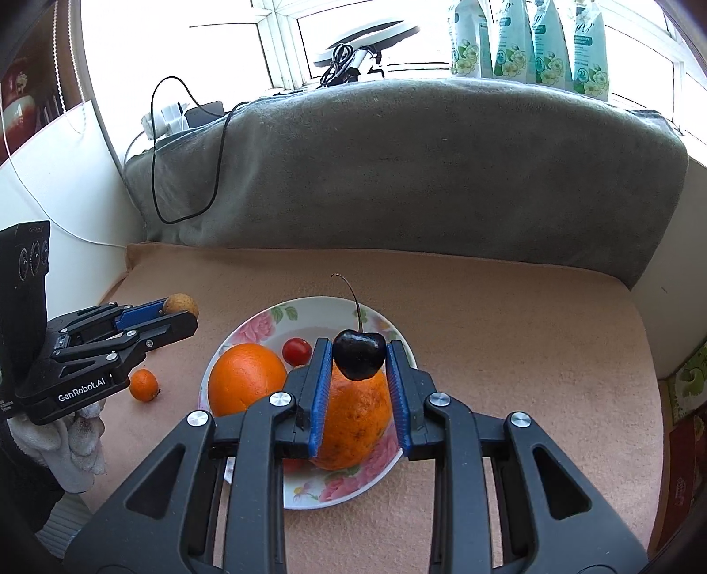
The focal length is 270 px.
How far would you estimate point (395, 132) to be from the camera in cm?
19.9

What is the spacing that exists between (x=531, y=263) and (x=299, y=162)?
0.848 feet

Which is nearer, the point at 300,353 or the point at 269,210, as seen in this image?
the point at 300,353

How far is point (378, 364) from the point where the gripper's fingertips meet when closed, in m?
0.013

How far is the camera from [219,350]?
0.731ft

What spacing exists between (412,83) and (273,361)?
0.243m

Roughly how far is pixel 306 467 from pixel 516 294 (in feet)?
0.774

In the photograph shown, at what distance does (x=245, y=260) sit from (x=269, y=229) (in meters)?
0.086

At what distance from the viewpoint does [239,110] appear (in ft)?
0.815

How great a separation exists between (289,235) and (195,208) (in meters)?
0.168

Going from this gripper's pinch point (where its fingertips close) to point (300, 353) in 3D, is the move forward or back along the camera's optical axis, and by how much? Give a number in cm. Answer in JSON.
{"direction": "forward", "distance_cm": 9.2}

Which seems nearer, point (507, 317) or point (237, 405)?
point (237, 405)

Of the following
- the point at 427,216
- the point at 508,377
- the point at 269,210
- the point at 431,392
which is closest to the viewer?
the point at 431,392

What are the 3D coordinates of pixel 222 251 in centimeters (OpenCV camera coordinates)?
(-20.8, -4.2, 38.8)

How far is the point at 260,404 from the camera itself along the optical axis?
0.241 ft

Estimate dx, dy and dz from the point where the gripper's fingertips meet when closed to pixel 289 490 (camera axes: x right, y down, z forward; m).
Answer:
(-0.045, 0.104, 0.007)

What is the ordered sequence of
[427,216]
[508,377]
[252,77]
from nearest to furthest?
[508,377]
[427,216]
[252,77]

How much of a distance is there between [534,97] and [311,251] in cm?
28.9

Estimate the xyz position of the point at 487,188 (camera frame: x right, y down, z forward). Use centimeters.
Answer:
(11.5, -8.0, 21.0)

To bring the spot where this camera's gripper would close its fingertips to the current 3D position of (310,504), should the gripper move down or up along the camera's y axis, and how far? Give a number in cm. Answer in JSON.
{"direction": "down", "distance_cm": 10.3}

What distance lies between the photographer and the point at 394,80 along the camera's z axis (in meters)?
0.183

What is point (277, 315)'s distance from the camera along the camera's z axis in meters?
0.249

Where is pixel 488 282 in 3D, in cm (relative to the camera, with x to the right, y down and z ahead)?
(13.2, 0.3, 24.8)

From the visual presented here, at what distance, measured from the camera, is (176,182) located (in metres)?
0.307

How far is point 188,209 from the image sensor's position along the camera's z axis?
1.133 feet

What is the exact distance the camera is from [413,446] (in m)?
0.064
